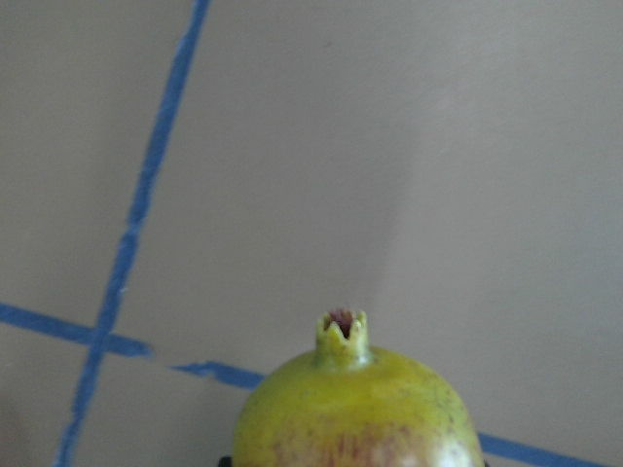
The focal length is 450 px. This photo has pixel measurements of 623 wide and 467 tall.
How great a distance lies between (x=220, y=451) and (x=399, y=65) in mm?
238

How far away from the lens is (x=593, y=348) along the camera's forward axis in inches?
10.14

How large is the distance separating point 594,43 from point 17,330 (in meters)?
0.365

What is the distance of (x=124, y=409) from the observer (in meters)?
0.245

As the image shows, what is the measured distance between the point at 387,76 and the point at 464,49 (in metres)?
0.048

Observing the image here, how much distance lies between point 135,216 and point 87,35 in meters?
0.105

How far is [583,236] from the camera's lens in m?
0.259

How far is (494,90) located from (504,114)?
0.015 m

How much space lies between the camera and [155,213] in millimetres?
249

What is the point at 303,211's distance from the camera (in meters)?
0.252

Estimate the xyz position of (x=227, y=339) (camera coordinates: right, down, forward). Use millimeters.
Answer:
(-47, 59, 248)

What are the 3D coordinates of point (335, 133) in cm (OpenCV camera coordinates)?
(1.3, -5.6, 25.4)

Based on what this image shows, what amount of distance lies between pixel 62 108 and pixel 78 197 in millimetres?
51

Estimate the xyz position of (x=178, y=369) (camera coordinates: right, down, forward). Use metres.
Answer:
(-0.073, 0.075, 0.247)

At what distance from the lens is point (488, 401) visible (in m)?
0.254

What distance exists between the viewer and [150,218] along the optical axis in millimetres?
248

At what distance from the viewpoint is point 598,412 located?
10.11 inches

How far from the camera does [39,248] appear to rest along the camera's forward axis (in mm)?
245
